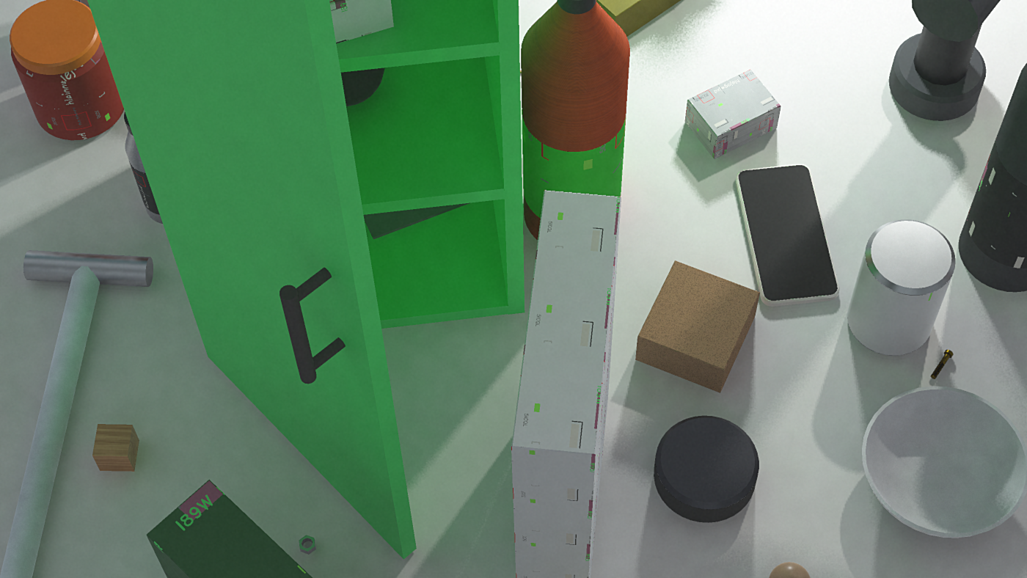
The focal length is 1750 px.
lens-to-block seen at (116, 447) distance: 1.5 m.
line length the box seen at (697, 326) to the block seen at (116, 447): 0.5 m.
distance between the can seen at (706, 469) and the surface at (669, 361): 0.1 m.
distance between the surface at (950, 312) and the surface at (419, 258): 0.5 m.
